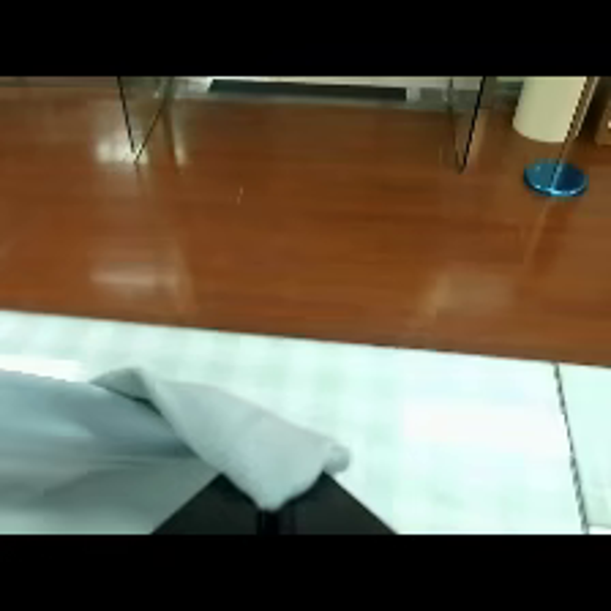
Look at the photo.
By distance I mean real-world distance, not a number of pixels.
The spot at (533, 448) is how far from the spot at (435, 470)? about 0.108 meters
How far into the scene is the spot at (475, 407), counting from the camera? about 0.684 meters
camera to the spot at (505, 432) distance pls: about 0.662 meters
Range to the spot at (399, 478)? about 0.627 meters
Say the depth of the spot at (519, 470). about 0.631 meters
